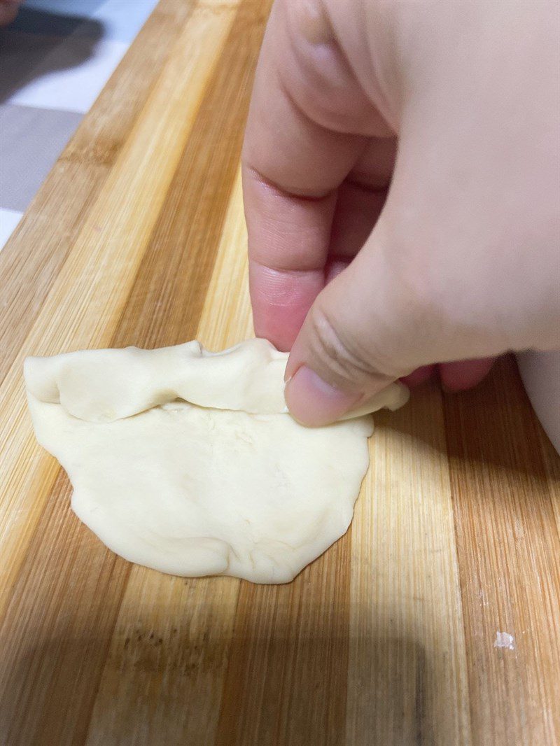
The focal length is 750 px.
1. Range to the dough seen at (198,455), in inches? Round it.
7 inches.
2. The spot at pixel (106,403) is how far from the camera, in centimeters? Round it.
17 centimeters.
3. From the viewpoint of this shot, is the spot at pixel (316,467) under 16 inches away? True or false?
True.
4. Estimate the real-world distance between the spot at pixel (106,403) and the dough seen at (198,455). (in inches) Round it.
1 inch.
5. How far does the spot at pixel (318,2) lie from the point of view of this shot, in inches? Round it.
5 inches.
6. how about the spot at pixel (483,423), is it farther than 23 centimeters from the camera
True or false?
False.
